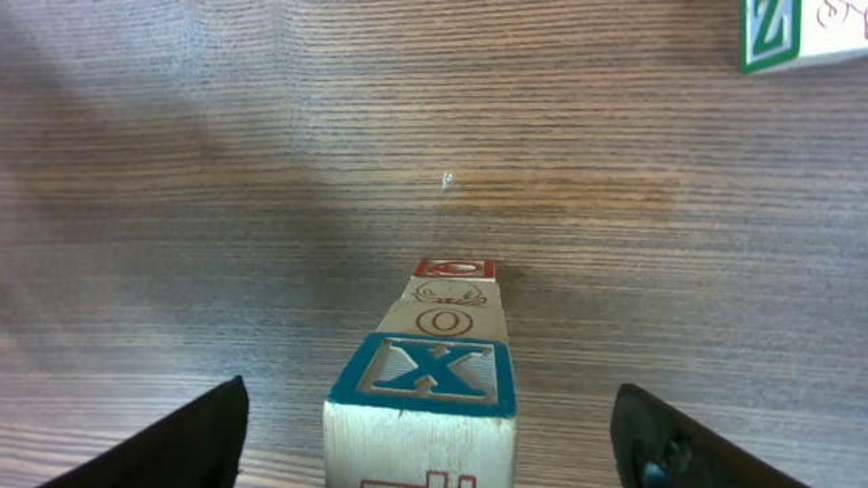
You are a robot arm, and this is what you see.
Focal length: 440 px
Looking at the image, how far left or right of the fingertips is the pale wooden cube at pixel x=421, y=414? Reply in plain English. With respect to the gripper tips, the lateral displacement of the pale wooden cube at pixel x=421, y=414 is 0.1 centimeters left.
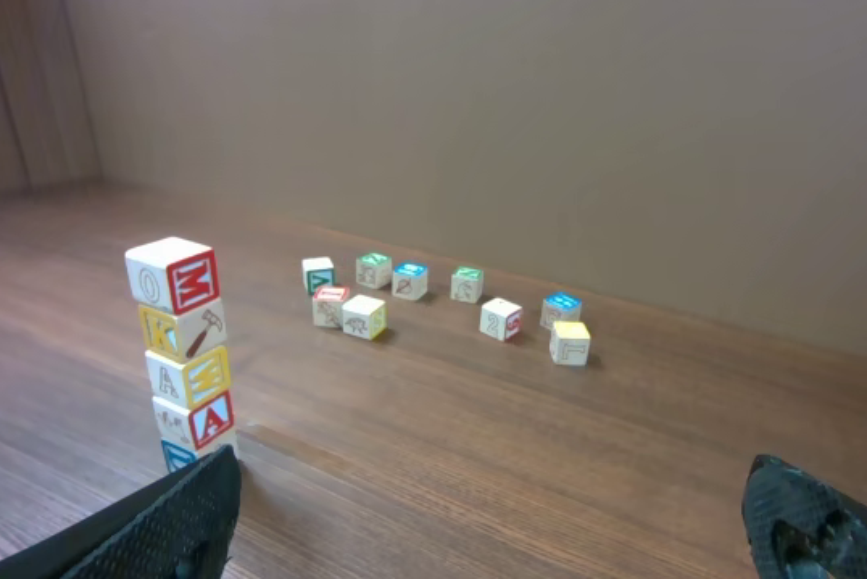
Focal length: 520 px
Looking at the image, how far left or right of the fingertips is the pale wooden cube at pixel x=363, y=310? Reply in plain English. With respect to the gripper tips, the lateral displacement of the pale wooden cube at pixel x=363, y=310 is 12.4 centimeters left.
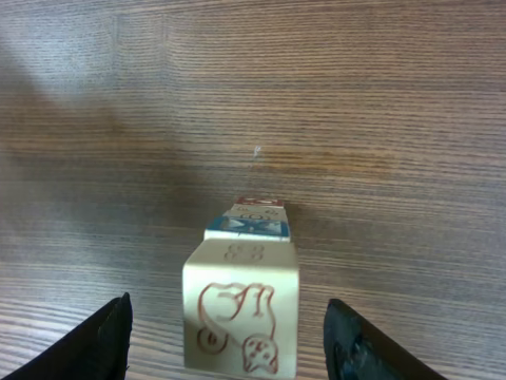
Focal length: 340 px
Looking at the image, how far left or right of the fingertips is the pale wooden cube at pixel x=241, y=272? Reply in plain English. With respect to the gripper tips, the lateral displacement of the pale wooden cube at pixel x=241, y=272 is 0.4 centimeters right.
